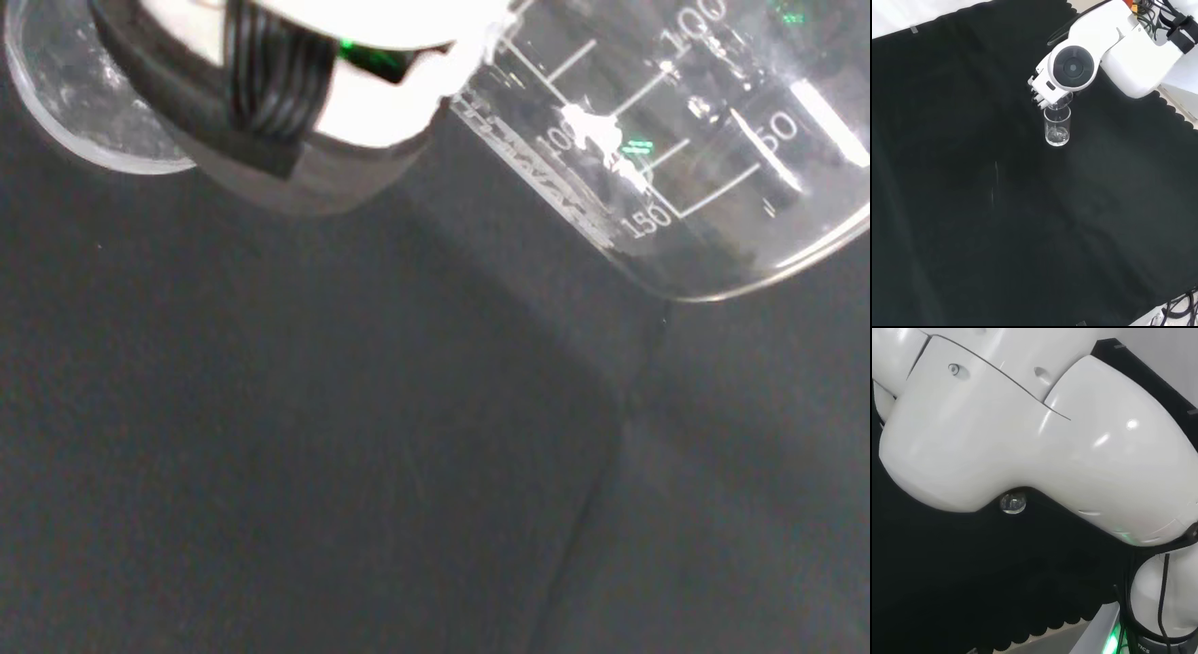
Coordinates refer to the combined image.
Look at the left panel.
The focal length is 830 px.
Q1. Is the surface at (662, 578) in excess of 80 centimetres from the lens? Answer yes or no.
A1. no

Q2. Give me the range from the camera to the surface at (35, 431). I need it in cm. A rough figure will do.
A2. roughly 21 centimetres

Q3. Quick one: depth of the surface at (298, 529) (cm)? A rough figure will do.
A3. roughly 25 centimetres

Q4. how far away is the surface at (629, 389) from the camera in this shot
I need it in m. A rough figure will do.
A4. roughly 0.33 metres

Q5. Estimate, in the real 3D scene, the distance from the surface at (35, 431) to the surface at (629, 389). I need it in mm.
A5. roughly 213 millimetres

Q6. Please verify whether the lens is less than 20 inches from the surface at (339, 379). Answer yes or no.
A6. yes

